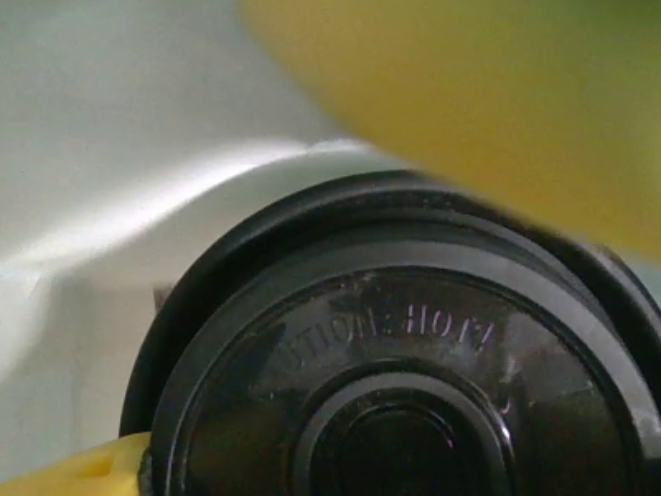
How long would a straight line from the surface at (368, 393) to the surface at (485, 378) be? About 1.5 centimetres
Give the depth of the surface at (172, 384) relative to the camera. About 8.4 centimetres
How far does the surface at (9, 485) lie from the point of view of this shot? About 8.1 centimetres
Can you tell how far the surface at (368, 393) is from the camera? About 8.0 centimetres
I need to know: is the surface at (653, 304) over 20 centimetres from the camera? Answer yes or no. No
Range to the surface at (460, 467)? About 7.9 centimetres
